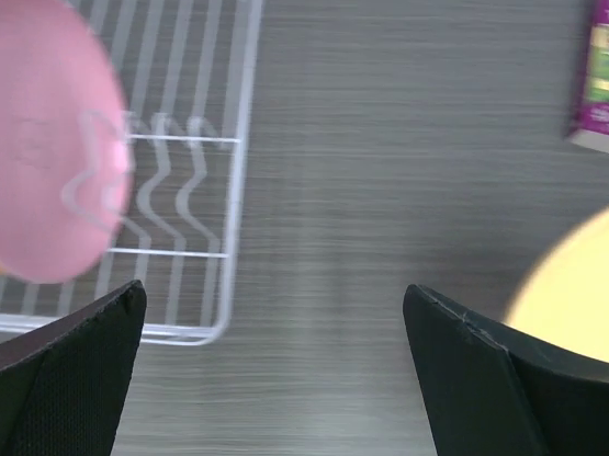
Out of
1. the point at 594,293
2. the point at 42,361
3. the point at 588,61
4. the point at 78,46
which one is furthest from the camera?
the point at 588,61

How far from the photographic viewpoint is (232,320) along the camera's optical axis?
14.43 inches

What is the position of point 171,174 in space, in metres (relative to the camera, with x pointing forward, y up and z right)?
(0.405, 0.050, -0.126)

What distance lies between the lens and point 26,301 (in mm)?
360

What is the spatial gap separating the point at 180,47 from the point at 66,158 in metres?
0.19

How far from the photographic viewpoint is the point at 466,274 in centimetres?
38.8

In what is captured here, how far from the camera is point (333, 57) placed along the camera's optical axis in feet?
1.50

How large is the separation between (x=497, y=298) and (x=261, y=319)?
20.8 centimetres

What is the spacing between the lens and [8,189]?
272 millimetres

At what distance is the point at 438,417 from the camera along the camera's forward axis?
0.12 meters

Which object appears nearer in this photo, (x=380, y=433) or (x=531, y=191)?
(x=380, y=433)

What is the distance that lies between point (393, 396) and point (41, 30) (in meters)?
0.38

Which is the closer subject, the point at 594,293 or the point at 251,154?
the point at 594,293

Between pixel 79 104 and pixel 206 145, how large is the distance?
0.12 metres

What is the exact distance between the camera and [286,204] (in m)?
0.40

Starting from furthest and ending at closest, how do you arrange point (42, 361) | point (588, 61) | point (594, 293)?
point (588, 61) > point (594, 293) > point (42, 361)

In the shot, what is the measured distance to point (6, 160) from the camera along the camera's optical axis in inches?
10.72

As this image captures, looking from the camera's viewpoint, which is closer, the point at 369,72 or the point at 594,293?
the point at 594,293

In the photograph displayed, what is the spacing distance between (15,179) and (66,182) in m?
0.05

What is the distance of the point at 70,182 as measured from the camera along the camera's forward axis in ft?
1.08

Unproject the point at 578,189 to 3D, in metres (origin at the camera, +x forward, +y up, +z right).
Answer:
(0.419, 0.037, 0.262)

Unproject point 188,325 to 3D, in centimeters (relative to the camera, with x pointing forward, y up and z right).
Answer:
(36.3, -8.3, -10.0)

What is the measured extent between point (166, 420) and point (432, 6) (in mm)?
495
